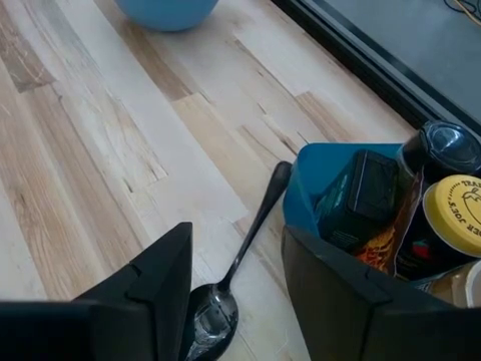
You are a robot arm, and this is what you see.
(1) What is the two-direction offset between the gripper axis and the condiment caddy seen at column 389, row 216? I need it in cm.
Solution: To center the condiment caddy seen at column 389, row 216 on the tool axis, the gripper moves 10.7 cm to the right and 3.9 cm down.
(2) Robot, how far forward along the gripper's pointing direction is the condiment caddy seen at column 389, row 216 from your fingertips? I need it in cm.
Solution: The gripper's remaining advance to be level with the condiment caddy seen at column 389, row 216 is 9.5 cm.
